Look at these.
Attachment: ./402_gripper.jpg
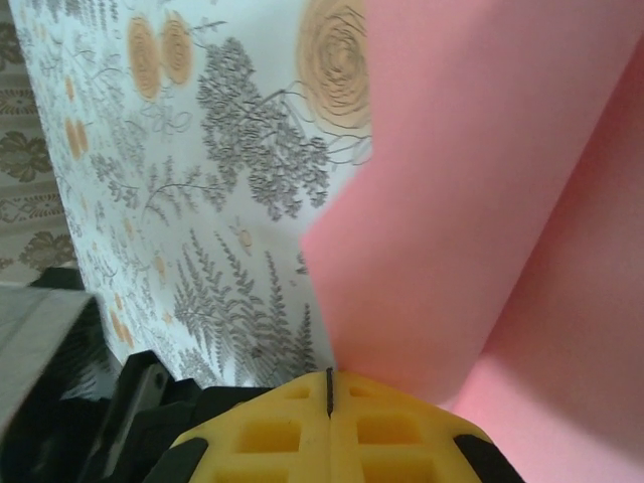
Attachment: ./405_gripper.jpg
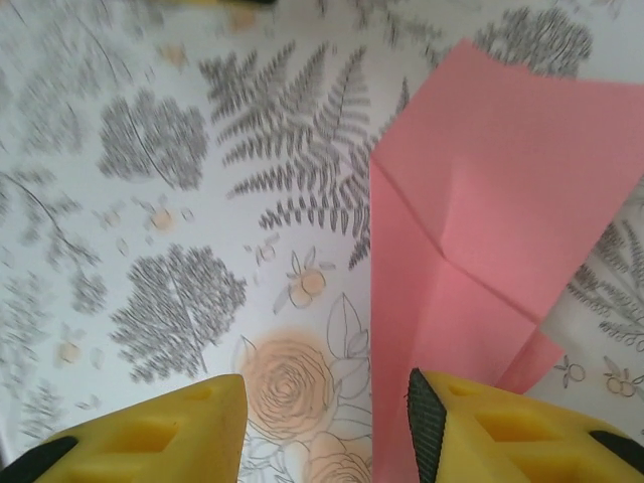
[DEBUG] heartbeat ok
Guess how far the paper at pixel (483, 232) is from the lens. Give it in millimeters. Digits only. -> 156
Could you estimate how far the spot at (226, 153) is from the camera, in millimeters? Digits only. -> 194
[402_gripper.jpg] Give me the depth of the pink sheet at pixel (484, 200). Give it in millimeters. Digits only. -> 82
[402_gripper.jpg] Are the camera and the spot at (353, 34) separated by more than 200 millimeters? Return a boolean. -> false
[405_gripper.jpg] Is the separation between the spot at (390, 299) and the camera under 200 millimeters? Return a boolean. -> true
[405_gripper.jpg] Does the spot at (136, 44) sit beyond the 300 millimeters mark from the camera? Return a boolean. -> false
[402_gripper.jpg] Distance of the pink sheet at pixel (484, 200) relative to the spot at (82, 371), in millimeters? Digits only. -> 102
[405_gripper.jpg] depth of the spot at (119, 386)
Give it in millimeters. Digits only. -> 168
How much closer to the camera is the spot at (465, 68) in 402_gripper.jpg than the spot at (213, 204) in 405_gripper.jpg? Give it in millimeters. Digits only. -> 109
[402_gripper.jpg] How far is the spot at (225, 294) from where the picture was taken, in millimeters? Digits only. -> 203
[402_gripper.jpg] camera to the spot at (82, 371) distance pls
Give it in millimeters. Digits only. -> 96
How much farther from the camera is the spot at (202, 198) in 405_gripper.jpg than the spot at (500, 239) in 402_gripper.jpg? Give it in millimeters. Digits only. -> 107
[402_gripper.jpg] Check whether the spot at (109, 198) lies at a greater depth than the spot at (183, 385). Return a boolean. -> true
